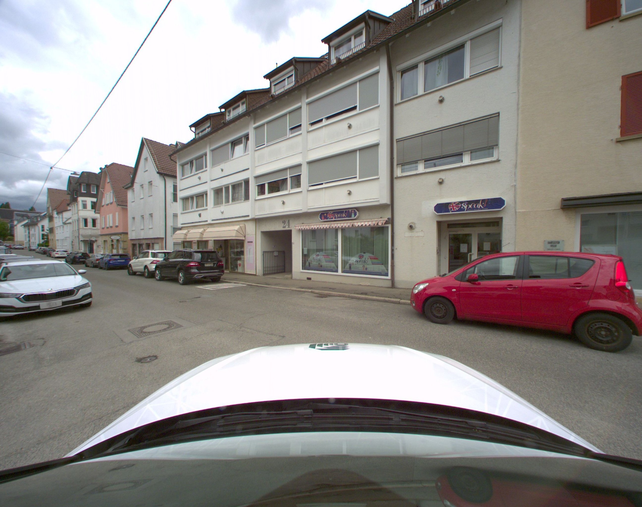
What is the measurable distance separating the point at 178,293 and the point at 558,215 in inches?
501

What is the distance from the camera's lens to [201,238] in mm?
17220

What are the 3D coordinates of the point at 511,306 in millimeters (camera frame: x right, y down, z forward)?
(3453, 994, 4454)

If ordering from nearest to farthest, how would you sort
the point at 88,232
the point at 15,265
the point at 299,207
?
the point at 15,265, the point at 299,207, the point at 88,232

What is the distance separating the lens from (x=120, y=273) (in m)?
18.3

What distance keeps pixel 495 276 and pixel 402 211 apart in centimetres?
472

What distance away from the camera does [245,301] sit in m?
7.78

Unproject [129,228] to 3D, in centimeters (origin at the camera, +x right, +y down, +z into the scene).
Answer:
(-2268, -273, 2783)

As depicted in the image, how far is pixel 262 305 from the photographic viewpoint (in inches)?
278

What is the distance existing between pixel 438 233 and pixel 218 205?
48.2ft

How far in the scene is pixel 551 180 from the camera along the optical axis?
6.77 meters

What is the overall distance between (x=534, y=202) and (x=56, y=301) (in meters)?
13.5

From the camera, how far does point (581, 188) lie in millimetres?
6431

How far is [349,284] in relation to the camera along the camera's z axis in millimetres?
10687

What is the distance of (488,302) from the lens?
466 centimetres

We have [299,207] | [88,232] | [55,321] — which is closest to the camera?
[55,321]

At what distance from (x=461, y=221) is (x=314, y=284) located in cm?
659

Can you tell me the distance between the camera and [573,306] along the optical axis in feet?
13.0

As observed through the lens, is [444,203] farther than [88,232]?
No

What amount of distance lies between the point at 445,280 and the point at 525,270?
53.0 inches

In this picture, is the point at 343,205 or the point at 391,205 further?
the point at 343,205

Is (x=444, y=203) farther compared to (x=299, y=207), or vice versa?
(x=299, y=207)

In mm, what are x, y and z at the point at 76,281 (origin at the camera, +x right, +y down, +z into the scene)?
(-7237, 838, 6975)
